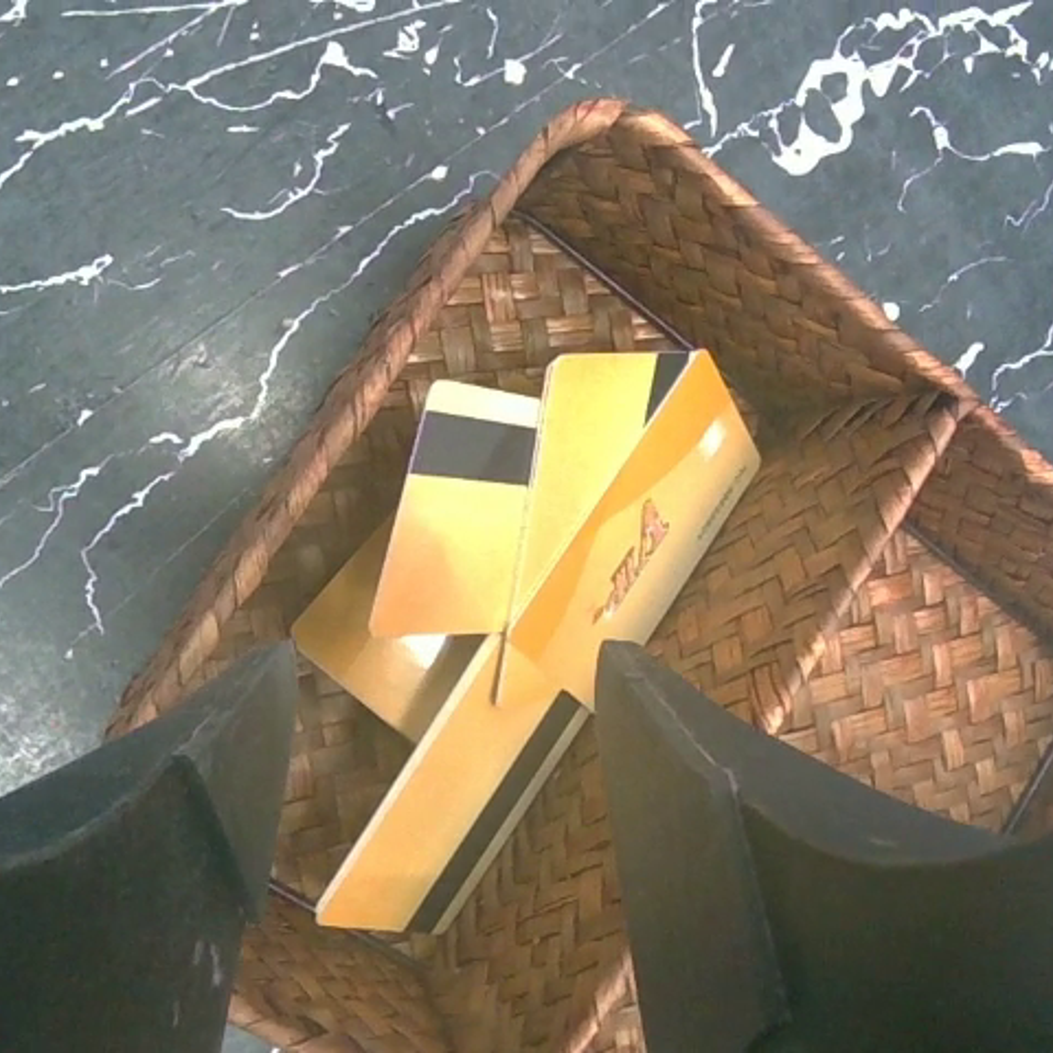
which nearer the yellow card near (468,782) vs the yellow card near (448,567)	the yellow card near (448,567)
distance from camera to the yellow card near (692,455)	9.5 inches
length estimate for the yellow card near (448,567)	2.1 inches
